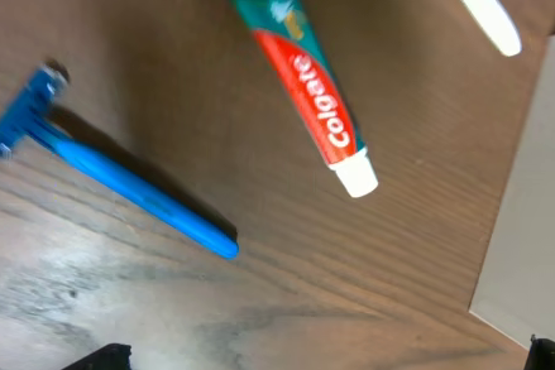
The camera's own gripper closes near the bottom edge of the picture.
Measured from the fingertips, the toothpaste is 13.0 centimeters away.
